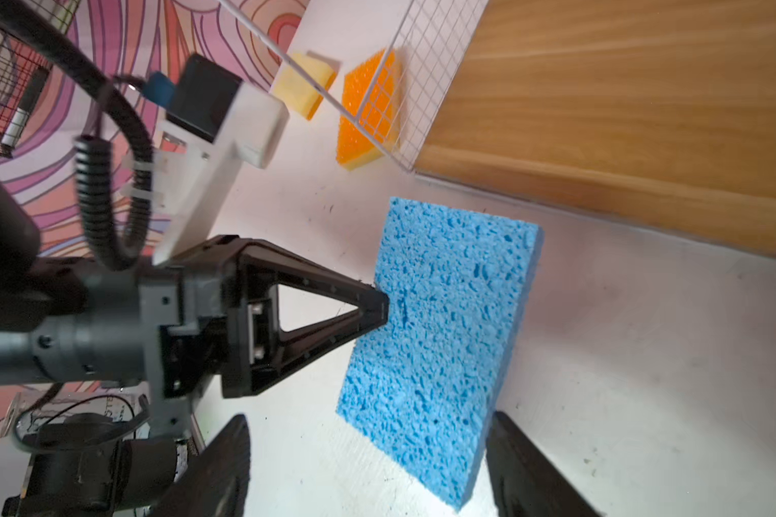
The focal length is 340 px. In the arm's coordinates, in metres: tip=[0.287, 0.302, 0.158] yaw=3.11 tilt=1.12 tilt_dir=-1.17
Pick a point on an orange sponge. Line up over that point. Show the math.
Orange sponge: at (357, 151)
Where the gripper would land: (468, 431)
Error right in the picture ≈ -0.109 m
Error up in the picture ≈ 0.238 m
Picture right, in the arm's axes = (cos(yaw), sin(yaw)) = (cos(3.11), sin(3.11)) = (-1.000, 0.032)
Picture up, in the arm's axes = (-sin(yaw), cos(yaw)) = (-0.032, -1.000)
Move = error right · picture right + error up · picture up = -0.109 · (-1.000, 0.032) + 0.238 · (-0.032, -1.000) = (0.101, -0.241) m
Target = tip + move = (0.287, 0.302) + (0.101, -0.241) = (0.388, 0.061) m
Distance to move = √(0.101² + (-0.241)²) = 0.261 m
Lined up to begin with (within 0.02 m)? 0.261 ≥ 0.02, so no
